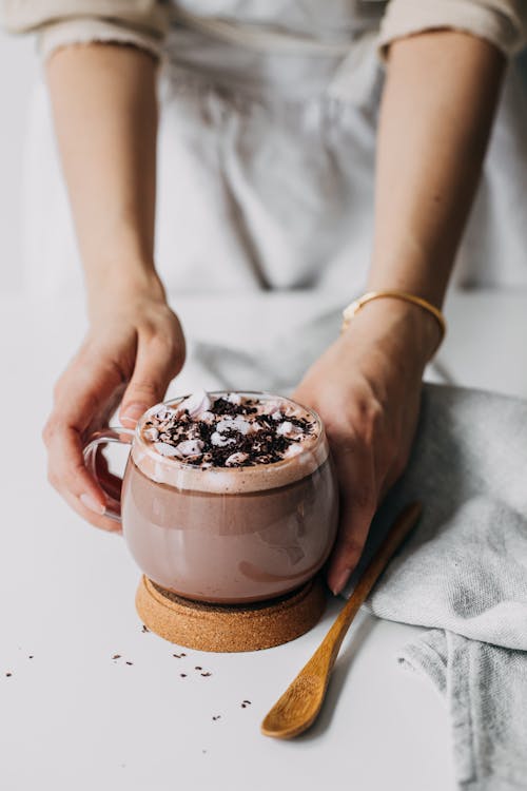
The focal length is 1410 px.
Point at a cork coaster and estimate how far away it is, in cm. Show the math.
Position in the image: (229, 618)
Opposite edges: (142, 618), (319, 616)
Apparent size = √((319 - 142)² + (618 - 616)²) = 177 px
Physical size ≈ 8.9 cm
Depth = focal length · physical size / apparent size = 1410 · 8.9 / 177 = 70.9 cm
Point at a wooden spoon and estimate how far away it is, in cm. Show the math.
Position in the image: (327, 653)
Opposite edges: (276, 737), (415, 503)
Apparent size = √((415 - 276)² + (737 - 503)²) = 272 px
Physical size ≈ 12.9 cm
Depth = focal length · physical size / apparent size = 1410 · 12.9 / 272 = 66.9 cm
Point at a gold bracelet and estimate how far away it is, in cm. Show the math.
Position in the image: (395, 295)
Opposite edges: (348, 305), (441, 311)
Apparent size = √((441 - 348)² + (311 - 305)²) = 93 px
Physical size ≈ 5.9 cm
Depth = focal length · physical size / apparent size = 1410 · 5.9 / 93 = 89.5 cm
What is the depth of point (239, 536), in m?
0.673
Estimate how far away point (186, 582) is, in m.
0.691
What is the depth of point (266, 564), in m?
0.684
